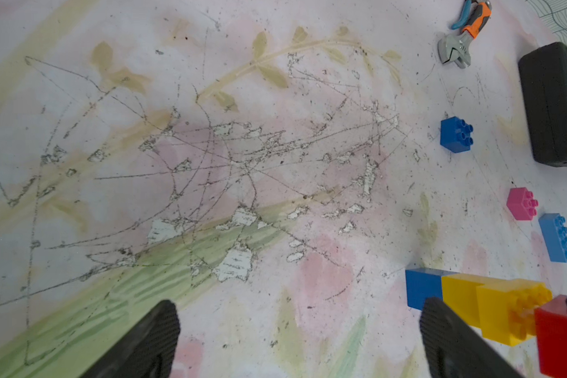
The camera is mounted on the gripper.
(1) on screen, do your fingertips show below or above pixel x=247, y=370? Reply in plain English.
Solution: In the photo, the fingertips are above pixel x=247, y=370.
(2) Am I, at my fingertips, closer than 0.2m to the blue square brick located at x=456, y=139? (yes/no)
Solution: No.
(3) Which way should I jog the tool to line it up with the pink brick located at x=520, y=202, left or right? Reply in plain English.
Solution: Aligning the TCP with the pink brick located at x=520, y=202 requires a shift to the right.
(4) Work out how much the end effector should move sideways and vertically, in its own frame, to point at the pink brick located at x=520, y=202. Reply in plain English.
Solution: Aligning the claw with the pink brick located at x=520, y=202 in gripper coordinates takes 0.307m to the right and 0.141m down.
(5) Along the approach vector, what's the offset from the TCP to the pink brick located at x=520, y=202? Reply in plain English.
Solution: Only counting the approach direction, the pink brick located at x=520, y=202 is forward of the fingertip plane by 0.258m.
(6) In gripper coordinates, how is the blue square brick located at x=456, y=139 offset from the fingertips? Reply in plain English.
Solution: Measured from the fingertips in the gripper's frame, the blue square brick located at x=456, y=139 lies 0.187m to the right, 0.046m down and 0.243m forward.
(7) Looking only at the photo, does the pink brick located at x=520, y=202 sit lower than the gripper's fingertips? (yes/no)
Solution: No.
